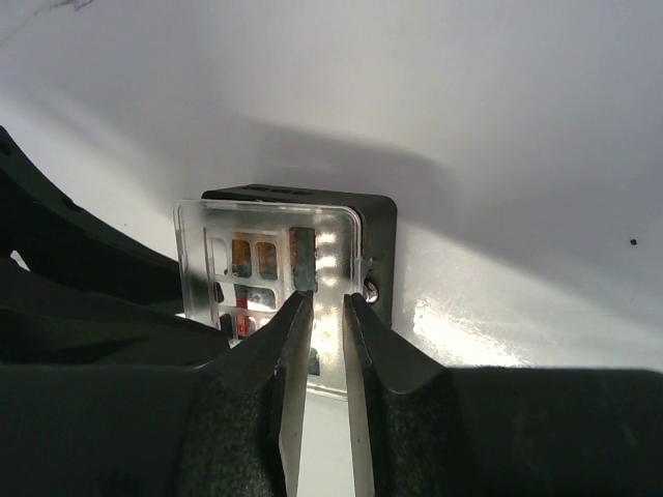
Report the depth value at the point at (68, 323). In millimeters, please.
143 millimeters or so.

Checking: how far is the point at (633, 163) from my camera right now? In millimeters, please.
133 millimeters.

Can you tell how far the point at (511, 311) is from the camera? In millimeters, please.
It's roughly 165 millimeters from the lens.

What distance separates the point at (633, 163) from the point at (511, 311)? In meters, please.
Approximately 0.068 meters.

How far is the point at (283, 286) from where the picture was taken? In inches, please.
Roughly 6.7 inches from the viewpoint.

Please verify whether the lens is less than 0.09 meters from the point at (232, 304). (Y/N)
N

